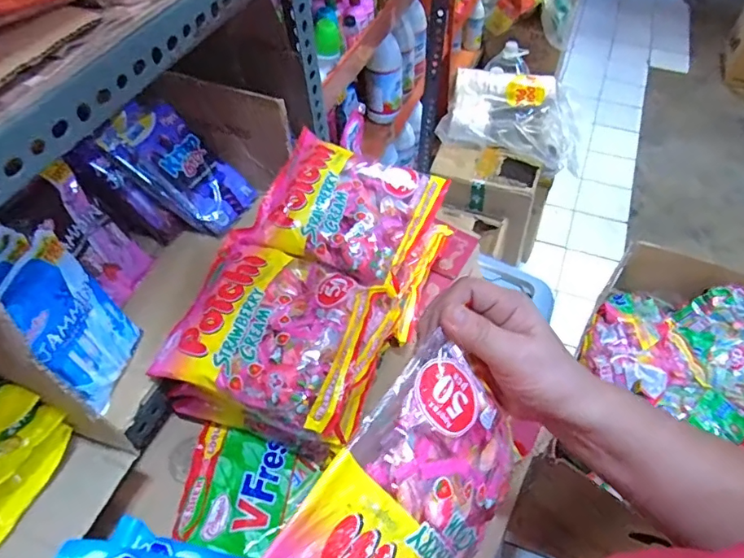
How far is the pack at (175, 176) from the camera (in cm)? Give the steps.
Endpoints: (120, 110), (235, 222)
True size ≈ 18.2 cm
Size in the image = √((235 - 120)² + (222 - 110)²) = 161 px
Focal length ≈ 510 px
Depth = focal length × true size / size in the image = 510 × 18.2 / 161 = 57.7 cm
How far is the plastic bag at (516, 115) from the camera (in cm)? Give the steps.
Endpoints: (437, 126), (578, 169)
True size ≈ 42.4 cm
Size in the image = √((578 - 437)² + (169 - 126)²) = 147 px
Depth = focal length × true size / size in the image = 510 × 42.4 / 147 = 147.1 cm
